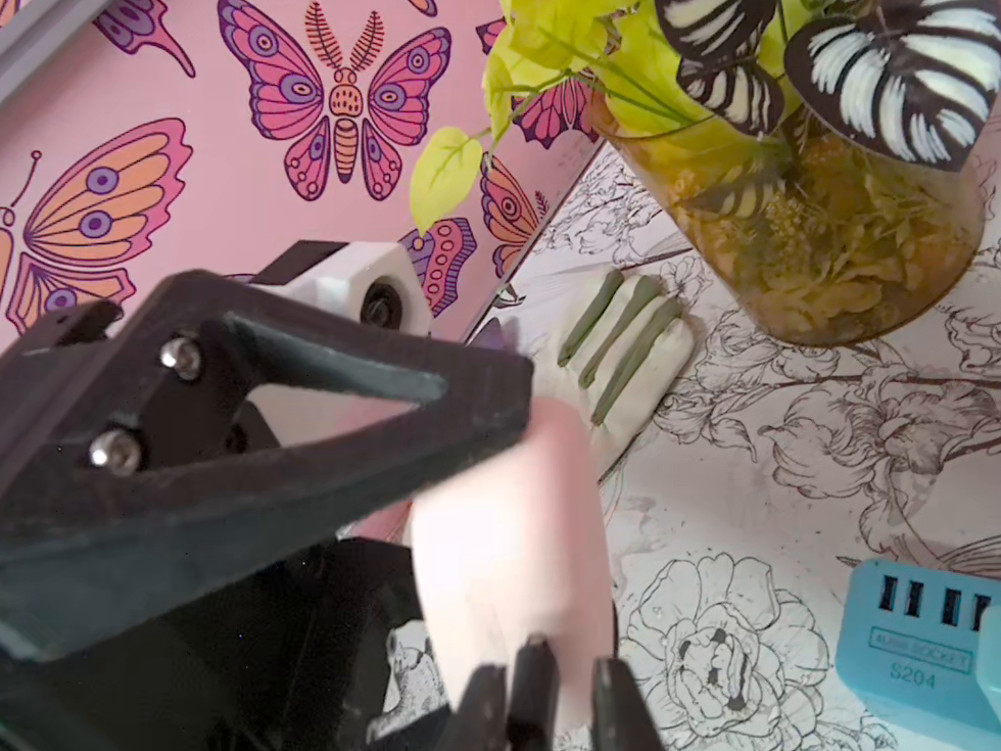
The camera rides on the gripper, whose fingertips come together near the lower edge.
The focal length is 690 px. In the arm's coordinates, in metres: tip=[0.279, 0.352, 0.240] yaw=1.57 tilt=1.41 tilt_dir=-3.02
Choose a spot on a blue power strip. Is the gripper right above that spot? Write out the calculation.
Blue power strip: at (906, 657)
Where the gripper would land: (571, 718)
Error right in the image ≈ 0.013 m
Error up in the image ≈ 0.082 m
Image right, in the arm's axes = (cos(yaw), sin(yaw)) = (cos(1.57), sin(1.57)) = (0.001, 1.000)
Image up, in the arm's axes = (-sin(yaw), cos(yaw)) = (-1.000, 0.001)
Move = error right × image right + error up × image up = 0.013 × (0.001, 1.000) + 0.082 × (-1.000, 0.001) = (-0.082, 0.013) m
New position = tip + move = (0.279, 0.352) + (-0.082, 0.013) = (0.197, 0.365) m
Distance to move = √((-0.082)² + 0.013²) = 0.083 m
Lined up (within 0.02 m)? 0.083 ≥ 0.02, so no
